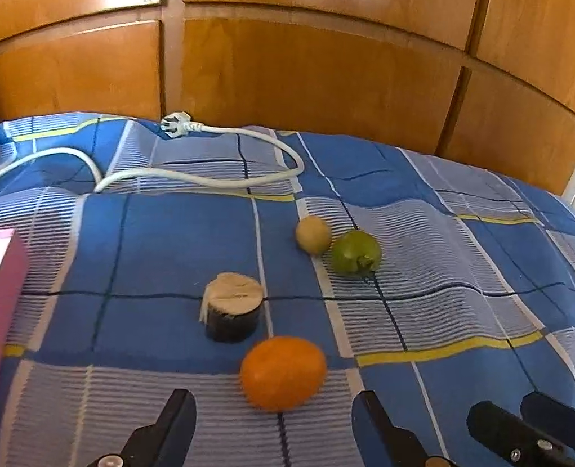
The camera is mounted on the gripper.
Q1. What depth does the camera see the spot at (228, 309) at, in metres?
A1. 0.159 m

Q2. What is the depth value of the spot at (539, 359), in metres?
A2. 0.186 m

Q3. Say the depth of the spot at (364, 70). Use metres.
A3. 0.399 m

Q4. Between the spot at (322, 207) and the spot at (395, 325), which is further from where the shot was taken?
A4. the spot at (322, 207)

